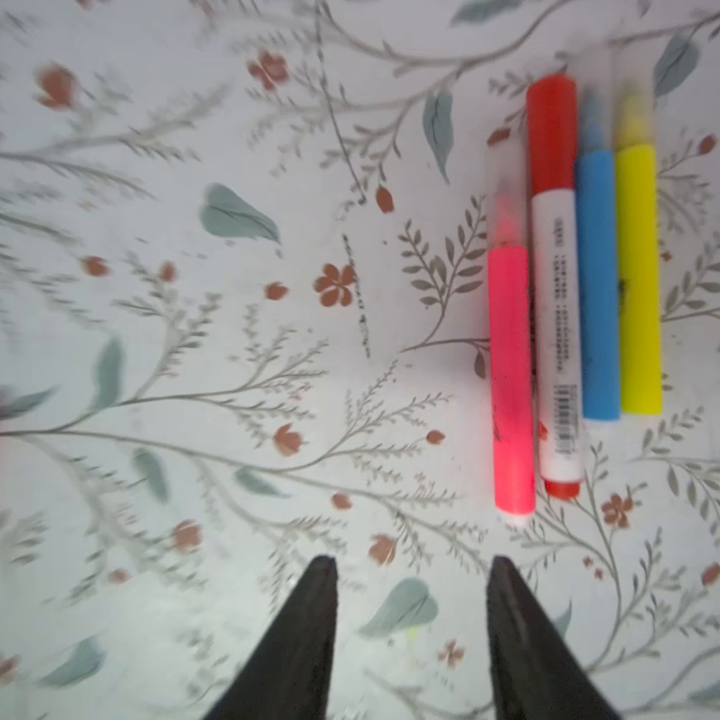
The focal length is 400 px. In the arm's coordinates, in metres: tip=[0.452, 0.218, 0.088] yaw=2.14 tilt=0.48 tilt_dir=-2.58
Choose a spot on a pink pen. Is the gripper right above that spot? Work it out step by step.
Pink pen: pixel (509, 318)
Going straight down, the gripper lands at: (406, 487)
Error right in the picture ≈ 0.039 m
Error up in the picture ≈ 0.061 m
Picture right, in the arm's axes = (cos(yaw), sin(yaw)) = (cos(2.14), sin(2.14)) = (-0.539, 0.842)
Picture up, in the arm's axes = (-sin(yaw), cos(yaw)) = (-0.842, -0.539)
Move = error right × picture right + error up × picture up = 0.039 × (-0.539, 0.842) + 0.061 × (-0.842, -0.539) = (-0.072, 0.000) m
New position = tip + move = (0.452, 0.218) + (-0.072, 0.000) = (0.380, 0.218) m
Distance to move = √((-0.072)² + 0.000²) = 0.072 m
Lined up (within 0.02 m)? 0.072 ≥ 0.02, so no
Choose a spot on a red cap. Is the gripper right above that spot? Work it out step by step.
Red cap: pixel (554, 123)
Going straight down, the gripper lands at: (406, 487)
Error right in the picture ≈ 0.054 m
Error up in the picture ≈ 0.128 m
Picture right, in the arm's axes = (cos(yaw), sin(yaw)) = (cos(2.14), sin(2.14)) = (-0.539, 0.842)
Picture up, in the arm's axes = (-sin(yaw), cos(yaw)) = (-0.842, -0.539)
Move = error right × picture right + error up × picture up = 0.054 × (-0.539, 0.842) + 0.128 × (-0.842, -0.539) = (-0.137, -0.024) m
New position = tip + move = (0.452, 0.218) + (-0.137, -0.024) = (0.315, 0.194) m
Distance to move = √((-0.137)² + (-0.024)²) = 0.139 m
Lined up (within 0.02 m)? 0.139 ≥ 0.02, so no
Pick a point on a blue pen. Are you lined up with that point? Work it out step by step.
Blue pen: pixel (597, 161)
Going straight down, the gripper lands at: (406, 487)
Error right in the picture ≈ 0.071 m
Error up in the picture ≈ 0.115 m
Picture right, in the arm's axes = (cos(yaw), sin(yaw)) = (cos(2.14), sin(2.14)) = (-0.539, 0.842)
Picture up, in the arm's axes = (-sin(yaw), cos(yaw)) = (-0.842, -0.539)
Move = error right × picture right + error up × picture up = 0.071 × (-0.539, 0.842) + 0.115 × (-0.842, -0.539) = (-0.135, -0.002) m
New position = tip + move = (0.452, 0.218) + (-0.135, -0.002) = (0.317, 0.216) m
Distance to move = √((-0.135)² + (-0.002)²) = 0.135 m
Lined up (within 0.02 m)? 0.135 ≥ 0.02, so no
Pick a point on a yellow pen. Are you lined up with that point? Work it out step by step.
Yellow pen: pixel (641, 373)
Going straight down, the gripper lands at: (406, 487)
Error right in the picture ≈ 0.088 m
Error up in the picture ≈ 0.042 m
Picture right, in the arm's axes = (cos(yaw), sin(yaw)) = (cos(2.14), sin(2.14)) = (-0.539, 0.842)
Picture up, in the arm's axes = (-sin(yaw), cos(yaw)) = (-0.842, -0.539)
Move = error right × picture right + error up × picture up = 0.088 × (-0.539, 0.842) + 0.042 × (-0.842, -0.539) = (-0.083, 0.051) m
New position = tip + move = (0.452, 0.218) + (-0.083, 0.051) = (0.369, 0.269) m
Distance to move = √((-0.083)² + 0.051²) = 0.097 m
Lined up (within 0.02 m)? 0.097 ≥ 0.02, so no
